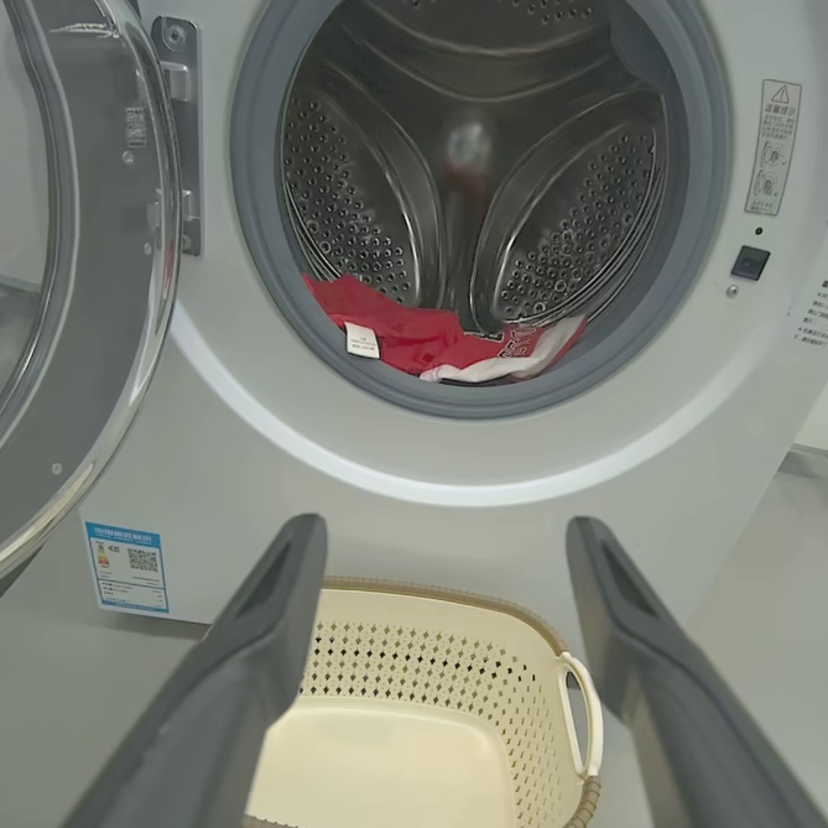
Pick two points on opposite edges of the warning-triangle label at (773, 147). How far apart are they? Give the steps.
Physical size: about 7.4 cm
Endpoints: (764, 214), (783, 82)
Apparent size = sqrt((783 - 764)^2 + (214 - 82)^2) = 133 px
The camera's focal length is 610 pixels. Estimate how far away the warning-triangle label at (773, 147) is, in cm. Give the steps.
Depth = focal length * physical size / apparent size = 610 * 7.4 / 133 = 33.9 cm
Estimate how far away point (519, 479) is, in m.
0.460
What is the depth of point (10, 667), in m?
0.484
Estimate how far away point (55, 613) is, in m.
0.534
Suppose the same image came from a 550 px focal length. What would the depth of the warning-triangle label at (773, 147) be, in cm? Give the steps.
Depth = focal length * physical size / apparent size = 550 * 7.4 / 133 = 30.6 cm
